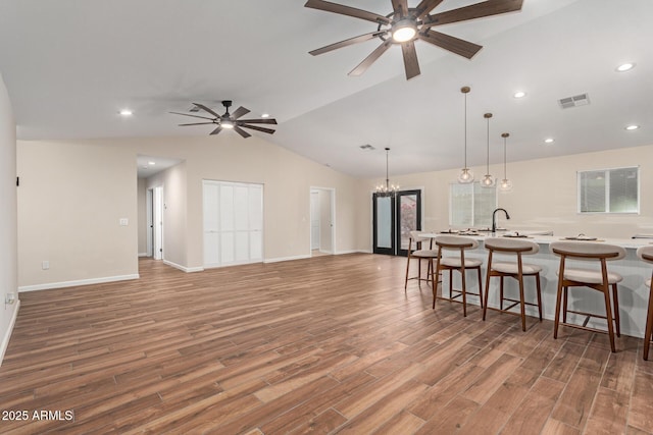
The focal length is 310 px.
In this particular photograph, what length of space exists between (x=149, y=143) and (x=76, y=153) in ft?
4.09

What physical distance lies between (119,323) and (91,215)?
3.21 meters

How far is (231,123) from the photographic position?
4574 mm

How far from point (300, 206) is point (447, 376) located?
7.13m

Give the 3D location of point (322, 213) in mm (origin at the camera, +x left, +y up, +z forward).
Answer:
(120, 138, 10570)

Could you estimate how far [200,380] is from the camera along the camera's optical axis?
2.33 meters

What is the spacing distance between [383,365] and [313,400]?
722 mm

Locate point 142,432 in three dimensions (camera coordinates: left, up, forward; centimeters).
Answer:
(104, -121, 176)

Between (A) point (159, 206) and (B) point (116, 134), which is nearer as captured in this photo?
(B) point (116, 134)

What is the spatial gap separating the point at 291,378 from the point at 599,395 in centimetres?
209

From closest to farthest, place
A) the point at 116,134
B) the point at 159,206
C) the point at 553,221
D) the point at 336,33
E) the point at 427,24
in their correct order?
the point at 427,24, the point at 336,33, the point at 116,134, the point at 553,221, the point at 159,206

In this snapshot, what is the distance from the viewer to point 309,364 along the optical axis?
2.57m

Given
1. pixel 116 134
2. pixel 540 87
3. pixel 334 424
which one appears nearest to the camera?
pixel 334 424

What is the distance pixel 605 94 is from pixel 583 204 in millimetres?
2926

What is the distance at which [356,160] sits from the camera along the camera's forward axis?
8.60 m

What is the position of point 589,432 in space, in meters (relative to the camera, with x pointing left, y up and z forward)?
(-1.47, -1.20, 1.75)

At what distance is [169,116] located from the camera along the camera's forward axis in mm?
4871

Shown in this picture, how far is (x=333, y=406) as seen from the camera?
78.2 inches

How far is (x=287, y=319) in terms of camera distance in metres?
3.71

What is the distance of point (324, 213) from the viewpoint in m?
10.5

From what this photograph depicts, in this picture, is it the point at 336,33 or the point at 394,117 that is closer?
the point at 336,33

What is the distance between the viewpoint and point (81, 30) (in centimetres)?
224

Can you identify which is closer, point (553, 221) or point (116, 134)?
point (116, 134)
